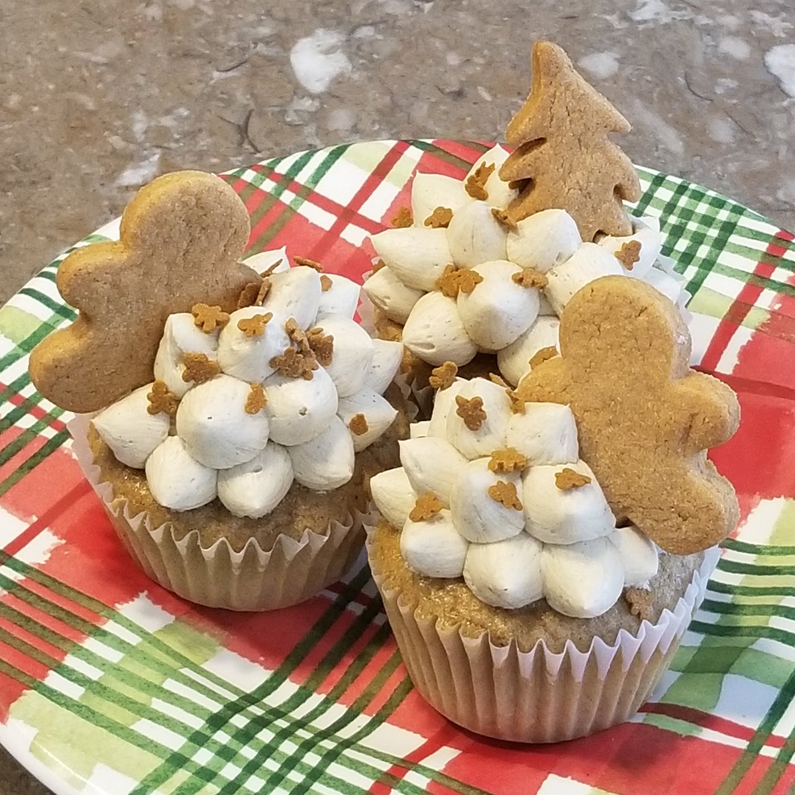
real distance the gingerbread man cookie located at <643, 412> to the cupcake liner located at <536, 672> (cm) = 6
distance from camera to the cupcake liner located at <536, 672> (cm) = 36
